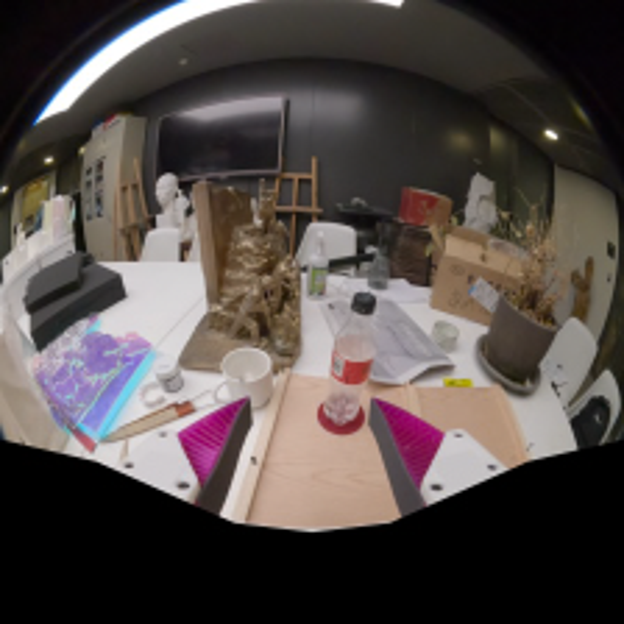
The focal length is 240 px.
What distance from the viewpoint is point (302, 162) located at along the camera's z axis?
2038 millimetres

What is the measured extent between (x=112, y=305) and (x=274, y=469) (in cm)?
84.2

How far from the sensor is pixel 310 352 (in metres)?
0.588

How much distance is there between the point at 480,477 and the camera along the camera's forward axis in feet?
0.183

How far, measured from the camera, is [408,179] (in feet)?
6.699

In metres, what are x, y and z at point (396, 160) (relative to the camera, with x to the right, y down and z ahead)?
(0.822, -1.483, 1.957)

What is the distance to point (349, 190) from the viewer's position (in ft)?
7.055

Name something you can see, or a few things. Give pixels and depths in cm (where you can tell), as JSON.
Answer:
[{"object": "pale wooden board", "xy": [321, 480], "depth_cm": 30.7}, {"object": "plant pot", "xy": [516, 341], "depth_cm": 43.0}, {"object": "round red coaster", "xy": [341, 427], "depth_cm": 39.8}, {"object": "tall golden ornament", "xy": [260, 274]}, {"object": "small clear bottle", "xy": [352, 355]}, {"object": "white mug", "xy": [249, 371], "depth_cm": 46.5}]

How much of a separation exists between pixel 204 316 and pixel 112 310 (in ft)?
1.455

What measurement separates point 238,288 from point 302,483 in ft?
1.467

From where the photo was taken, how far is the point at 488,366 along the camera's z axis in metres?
0.492

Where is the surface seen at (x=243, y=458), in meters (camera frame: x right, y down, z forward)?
(-0.114, 0.241, 0.332)

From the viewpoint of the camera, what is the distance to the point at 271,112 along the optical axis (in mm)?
1689

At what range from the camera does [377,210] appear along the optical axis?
1853mm

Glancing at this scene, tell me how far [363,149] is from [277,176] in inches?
34.90

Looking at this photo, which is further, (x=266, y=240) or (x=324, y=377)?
(x=266, y=240)

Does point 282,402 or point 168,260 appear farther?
point 168,260

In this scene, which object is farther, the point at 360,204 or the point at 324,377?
the point at 360,204
